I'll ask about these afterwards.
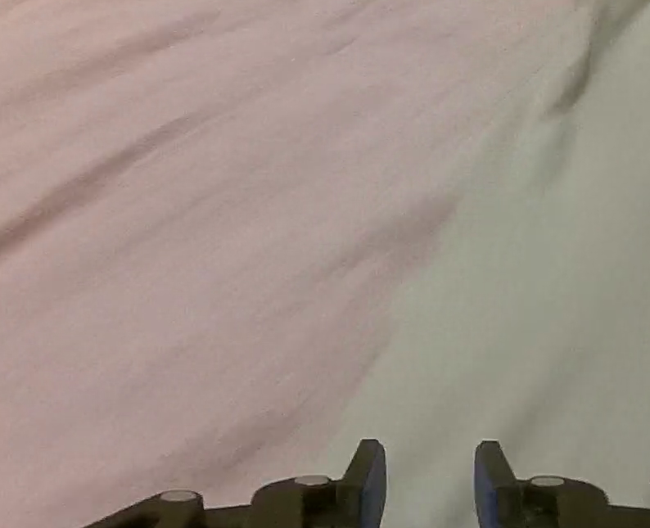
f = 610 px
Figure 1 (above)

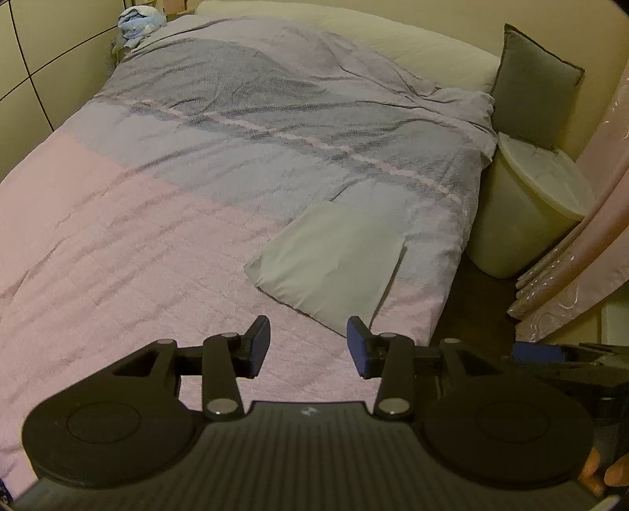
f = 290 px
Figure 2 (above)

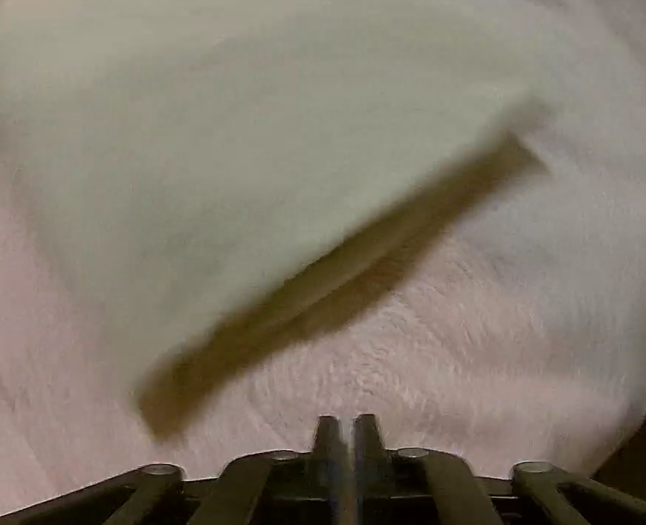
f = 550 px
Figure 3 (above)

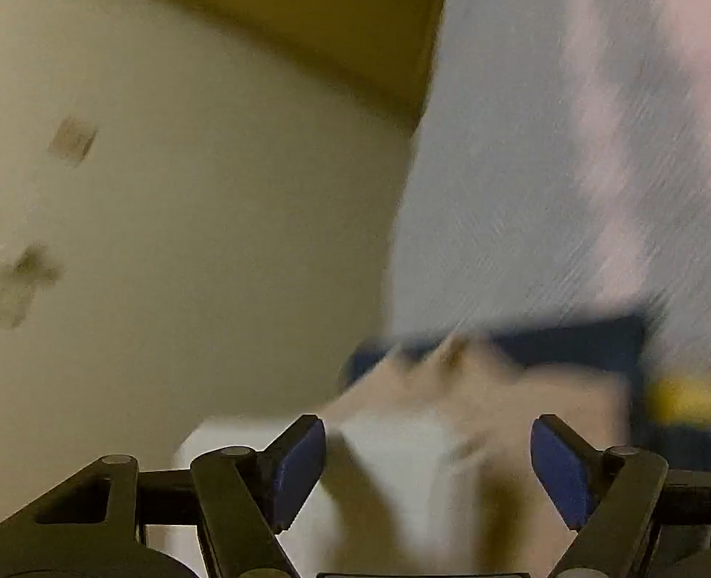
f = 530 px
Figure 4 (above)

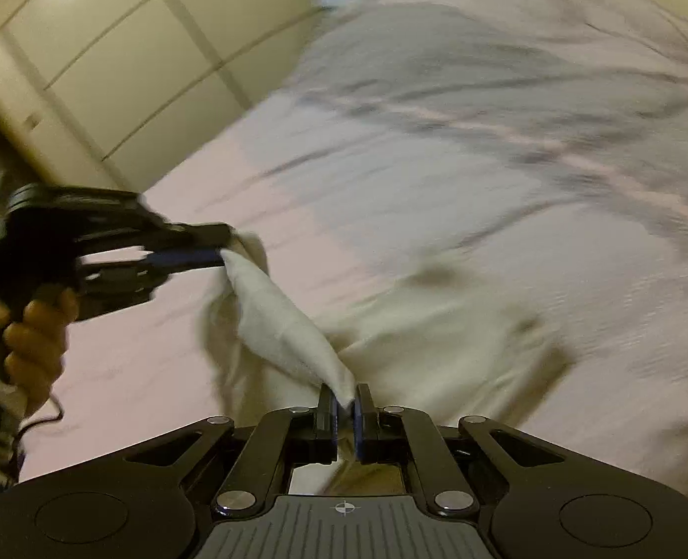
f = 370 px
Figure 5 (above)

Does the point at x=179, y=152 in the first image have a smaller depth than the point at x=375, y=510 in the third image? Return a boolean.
false
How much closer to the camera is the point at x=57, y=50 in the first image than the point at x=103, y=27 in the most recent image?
81.8 cm
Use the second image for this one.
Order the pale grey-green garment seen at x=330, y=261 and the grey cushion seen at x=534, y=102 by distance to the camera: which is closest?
the pale grey-green garment
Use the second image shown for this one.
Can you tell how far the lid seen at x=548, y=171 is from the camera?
75.4 cm
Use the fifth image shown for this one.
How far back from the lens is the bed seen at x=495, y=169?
36.8 cm
